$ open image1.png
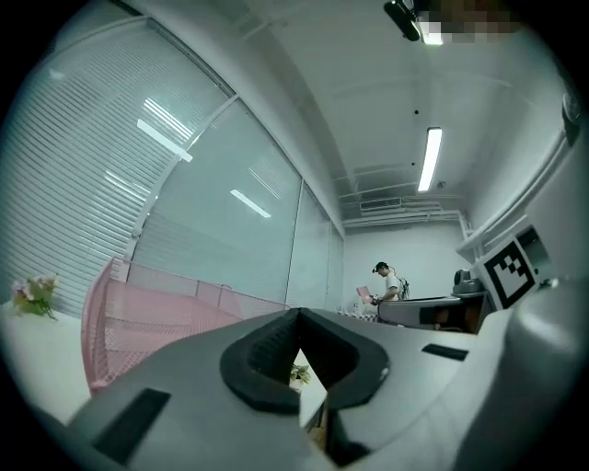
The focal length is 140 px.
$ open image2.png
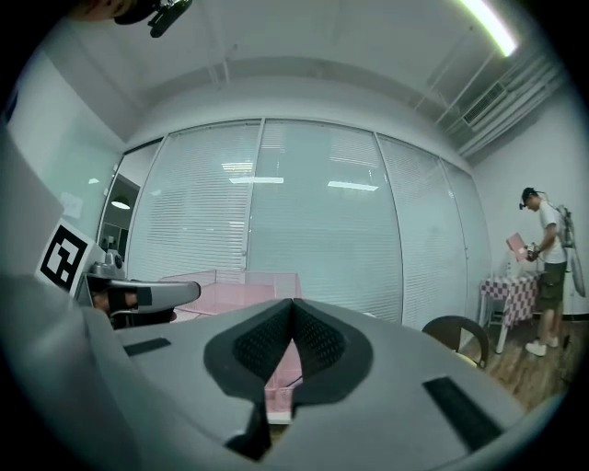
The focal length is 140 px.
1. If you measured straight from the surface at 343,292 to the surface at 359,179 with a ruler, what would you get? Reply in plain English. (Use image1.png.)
Around 2.44 m.
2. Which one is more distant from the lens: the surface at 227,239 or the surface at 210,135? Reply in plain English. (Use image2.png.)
I think the surface at 210,135.
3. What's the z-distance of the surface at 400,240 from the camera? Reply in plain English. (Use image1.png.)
Estimated at 2.73 m.
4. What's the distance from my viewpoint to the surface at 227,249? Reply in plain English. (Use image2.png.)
I'd say 0.81 m.
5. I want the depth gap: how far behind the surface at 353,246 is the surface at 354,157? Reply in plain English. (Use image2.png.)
Looks like 0.17 m.
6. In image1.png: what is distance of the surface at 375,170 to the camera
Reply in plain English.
It's about 2.37 m away.
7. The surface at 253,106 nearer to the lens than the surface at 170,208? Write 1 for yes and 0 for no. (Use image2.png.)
0
